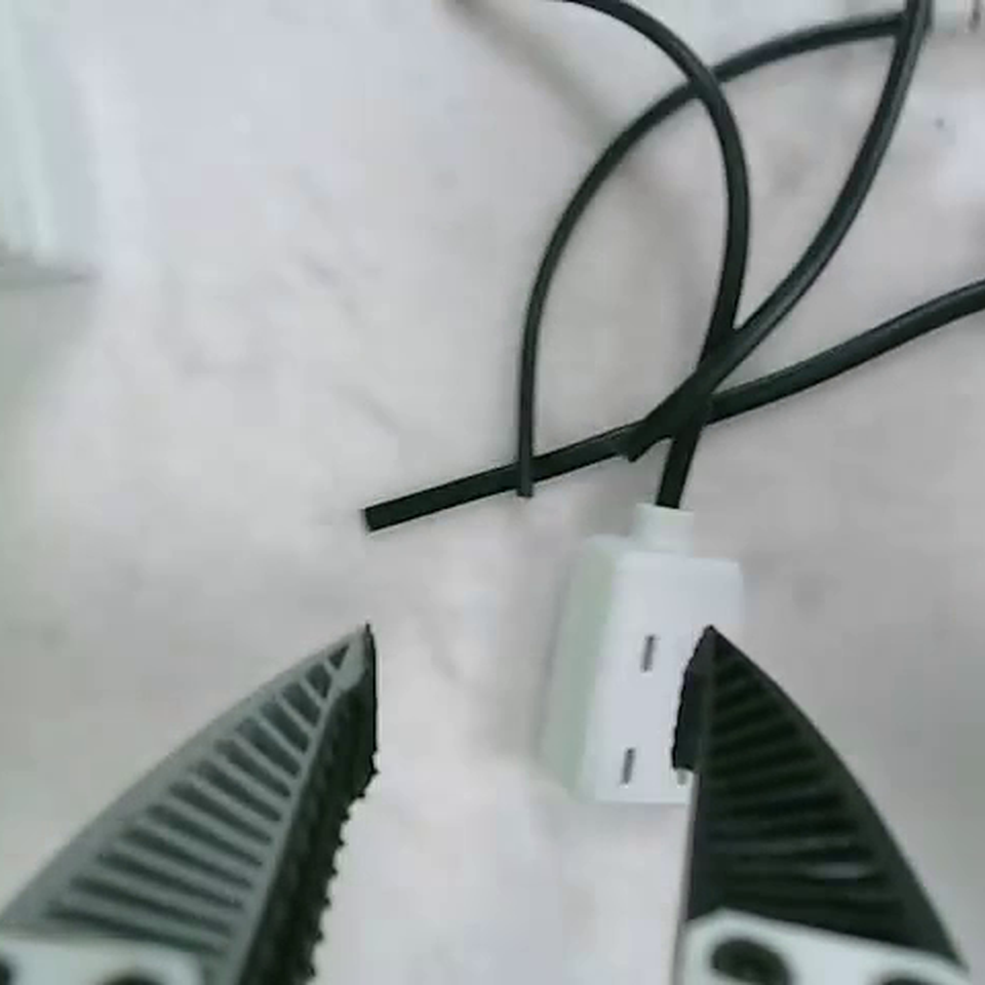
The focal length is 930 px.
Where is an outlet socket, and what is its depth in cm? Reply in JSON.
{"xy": [628, 688], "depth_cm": 17.5}
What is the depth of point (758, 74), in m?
0.153
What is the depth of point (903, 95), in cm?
15.1
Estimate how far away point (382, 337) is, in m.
0.169
